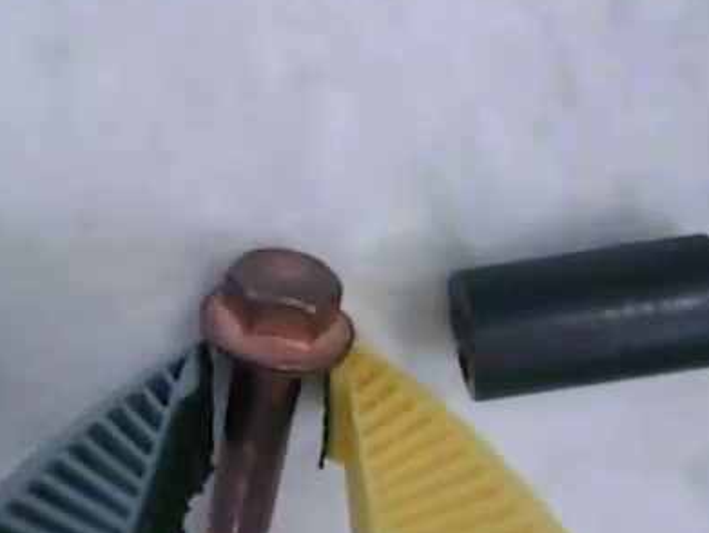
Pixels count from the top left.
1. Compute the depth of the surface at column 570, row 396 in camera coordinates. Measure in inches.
The depth is 5.1 inches.
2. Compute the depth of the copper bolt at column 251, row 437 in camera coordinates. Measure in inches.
The depth is 4.6 inches.
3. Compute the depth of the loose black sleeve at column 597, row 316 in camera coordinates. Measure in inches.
The depth is 4.3 inches.
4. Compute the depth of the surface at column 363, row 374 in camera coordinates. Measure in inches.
The depth is 4.6 inches.
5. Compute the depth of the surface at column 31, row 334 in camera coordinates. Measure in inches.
The depth is 4.6 inches.
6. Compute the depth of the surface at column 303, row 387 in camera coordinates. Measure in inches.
The depth is 4.8 inches.
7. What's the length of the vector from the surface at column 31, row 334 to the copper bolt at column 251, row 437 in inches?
roughly 1.4 inches
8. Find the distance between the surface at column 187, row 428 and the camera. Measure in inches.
I'd say 4.3 inches.
